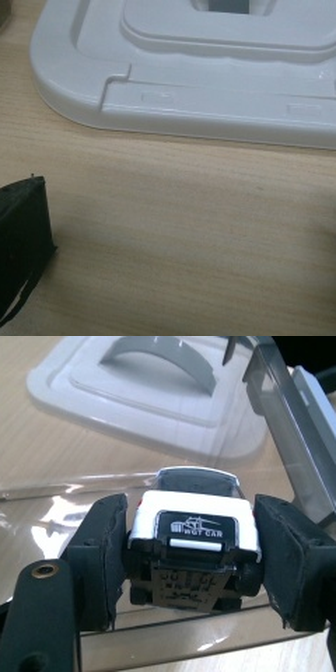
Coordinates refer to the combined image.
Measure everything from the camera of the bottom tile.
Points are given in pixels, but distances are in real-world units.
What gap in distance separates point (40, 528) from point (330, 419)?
0.685ft

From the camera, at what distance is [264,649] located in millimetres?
203

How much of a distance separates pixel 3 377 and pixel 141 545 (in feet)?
1.039

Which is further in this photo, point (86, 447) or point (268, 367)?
point (86, 447)

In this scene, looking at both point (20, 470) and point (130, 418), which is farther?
point (130, 418)

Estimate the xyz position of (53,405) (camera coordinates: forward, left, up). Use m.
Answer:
(0.292, 0.111, 0.096)

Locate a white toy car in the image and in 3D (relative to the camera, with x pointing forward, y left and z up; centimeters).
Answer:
(194,537), at (8.8, -0.7, -1.0)

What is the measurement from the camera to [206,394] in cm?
29.9

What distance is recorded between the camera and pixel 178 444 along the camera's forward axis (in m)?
0.273

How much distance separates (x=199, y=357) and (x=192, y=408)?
0.047 metres

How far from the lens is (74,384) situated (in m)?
0.305

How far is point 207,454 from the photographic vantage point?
26.6 centimetres

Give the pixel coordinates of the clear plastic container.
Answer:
(304,441)

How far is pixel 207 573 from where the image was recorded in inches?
3.48

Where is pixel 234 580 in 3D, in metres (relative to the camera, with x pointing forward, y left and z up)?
(0.092, -0.020, -0.023)

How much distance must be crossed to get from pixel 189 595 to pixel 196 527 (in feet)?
0.075

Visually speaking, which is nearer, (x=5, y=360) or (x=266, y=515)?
(x=266, y=515)

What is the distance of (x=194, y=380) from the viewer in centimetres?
30.7

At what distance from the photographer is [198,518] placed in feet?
0.306
